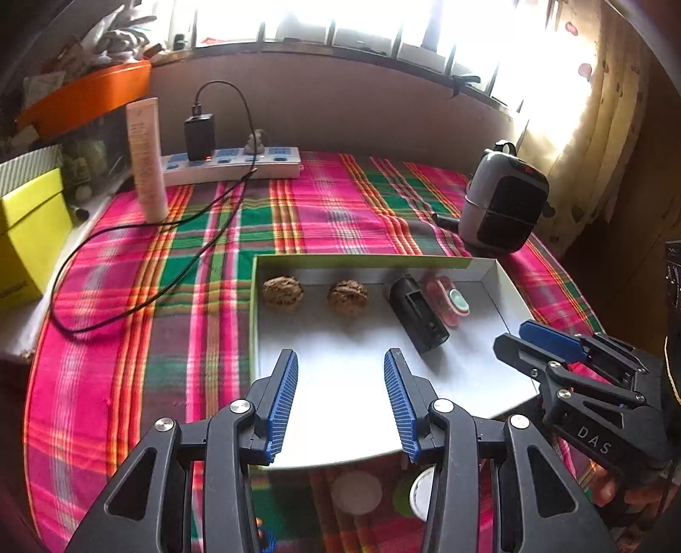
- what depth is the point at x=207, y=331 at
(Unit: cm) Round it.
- Approx. 18 cm
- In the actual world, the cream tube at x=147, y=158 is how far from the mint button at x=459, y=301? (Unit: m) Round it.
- Approx. 0.34 m
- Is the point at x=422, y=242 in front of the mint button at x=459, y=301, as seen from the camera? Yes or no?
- No
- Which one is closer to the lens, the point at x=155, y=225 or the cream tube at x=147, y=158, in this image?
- The cream tube at x=147, y=158
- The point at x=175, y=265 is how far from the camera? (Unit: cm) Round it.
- Approx. 21 cm
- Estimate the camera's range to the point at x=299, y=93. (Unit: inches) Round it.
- Approx. 16 in
